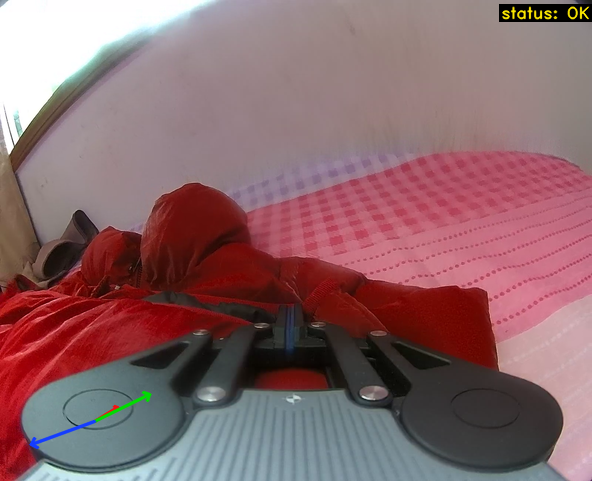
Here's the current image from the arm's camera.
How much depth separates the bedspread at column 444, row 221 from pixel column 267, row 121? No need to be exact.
about 16 centimetres

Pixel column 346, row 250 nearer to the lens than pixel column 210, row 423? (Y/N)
N

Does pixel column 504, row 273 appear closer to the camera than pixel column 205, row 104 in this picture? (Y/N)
Y

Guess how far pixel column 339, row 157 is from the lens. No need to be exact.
about 43 centimetres

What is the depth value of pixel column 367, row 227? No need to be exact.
about 30 centimetres

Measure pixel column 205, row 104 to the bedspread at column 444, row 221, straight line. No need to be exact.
about 41 centimetres

